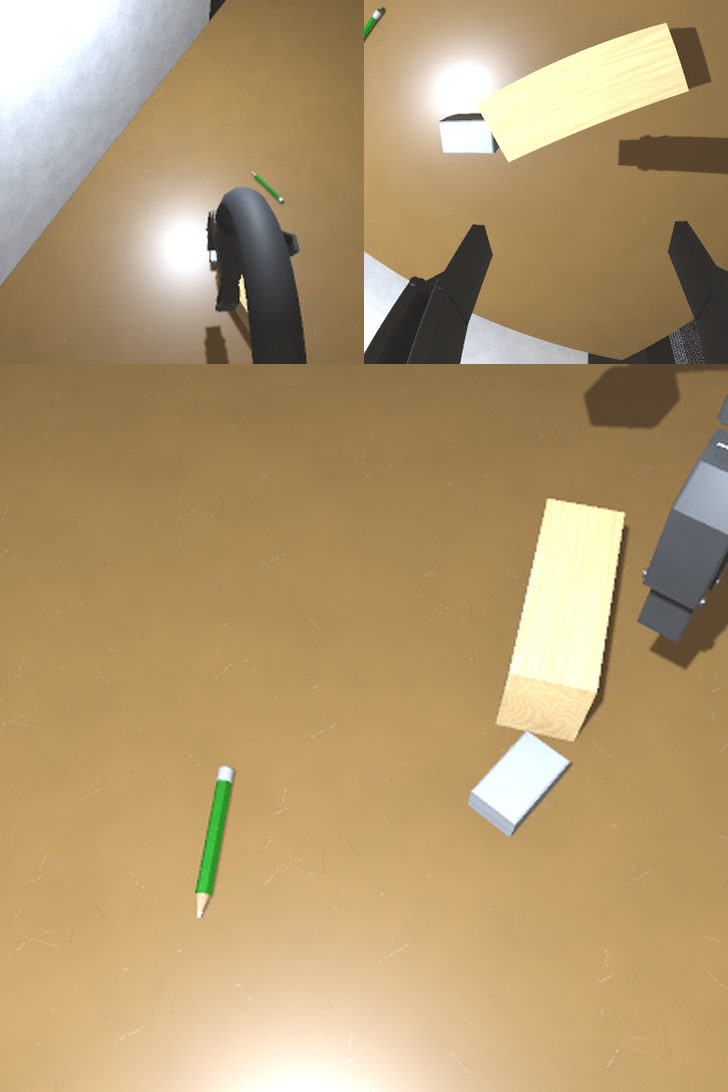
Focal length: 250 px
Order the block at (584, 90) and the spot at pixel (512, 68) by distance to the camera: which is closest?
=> The block at (584, 90)
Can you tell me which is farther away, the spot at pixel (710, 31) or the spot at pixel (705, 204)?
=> The spot at pixel (705, 204)
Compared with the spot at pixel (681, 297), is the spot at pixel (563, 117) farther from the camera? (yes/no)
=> No
